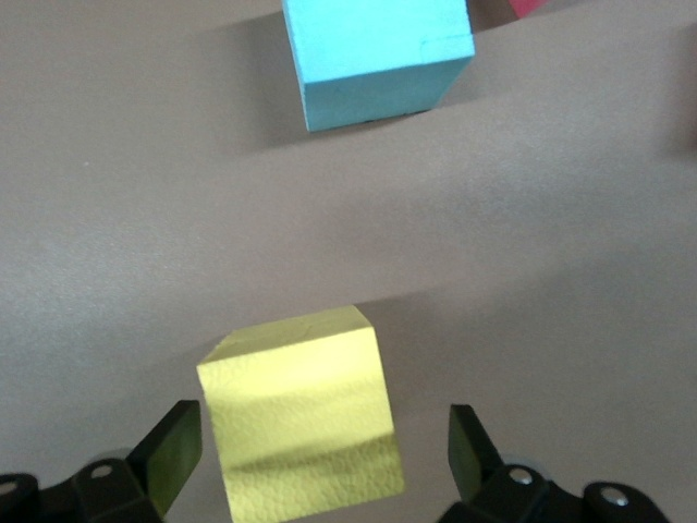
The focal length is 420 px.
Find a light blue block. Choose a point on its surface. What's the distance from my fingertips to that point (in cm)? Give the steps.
Where the fingertips would meet: pixel (325, 425), depth ~ 16.4 cm
Light blue block: pixel (376, 61), depth ~ 14.4 cm
Ahead = object depth - fingertip depth = 14.4 - 16.4 = -2.0 cm
Right of the fingertips ~ 1.9 cm
Down from the fingertips ~ -13.2 cm
Total distance = sqrt(ahead**2 + right**2 + down**2) = sqrt((-2.0)**2 + 1.9**2 + (-13.2)**2) = 13.5 cm
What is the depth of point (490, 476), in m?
0.11
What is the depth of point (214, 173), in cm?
19.8
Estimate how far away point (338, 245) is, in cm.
20.4
